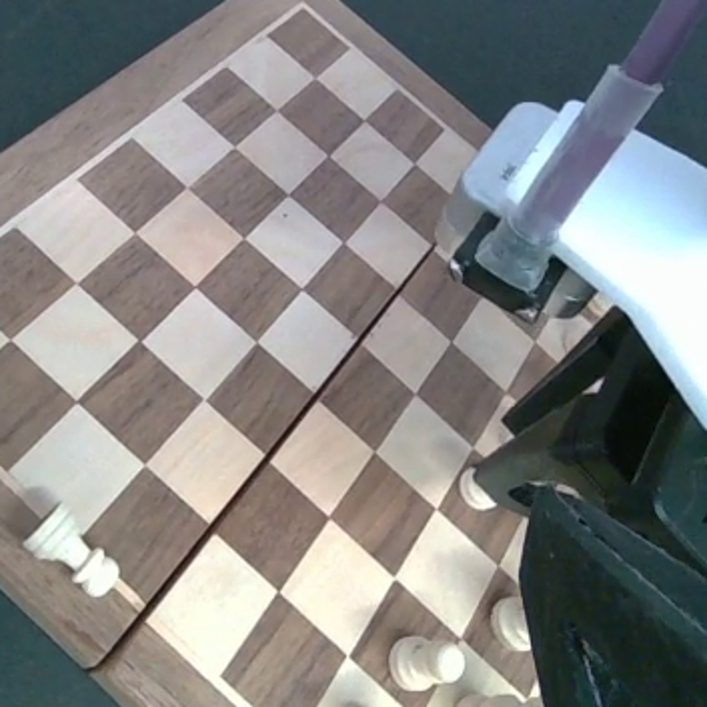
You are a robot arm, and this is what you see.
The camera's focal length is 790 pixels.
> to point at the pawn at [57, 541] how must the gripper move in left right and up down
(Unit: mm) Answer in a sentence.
Translate 57mm left and 99mm down.
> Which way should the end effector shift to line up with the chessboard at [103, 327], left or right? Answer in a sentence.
That's left.
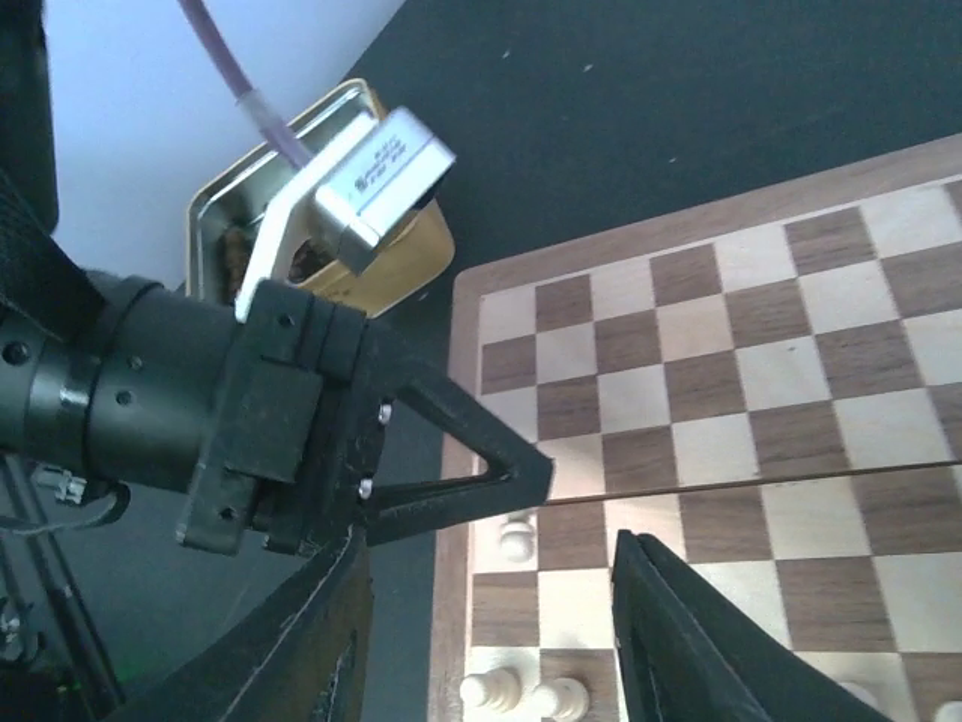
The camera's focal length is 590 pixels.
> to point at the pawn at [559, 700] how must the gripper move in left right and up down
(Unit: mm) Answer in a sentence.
Translate 26mm right and 122mm down.
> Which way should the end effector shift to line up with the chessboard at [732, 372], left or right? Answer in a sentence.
That's right.
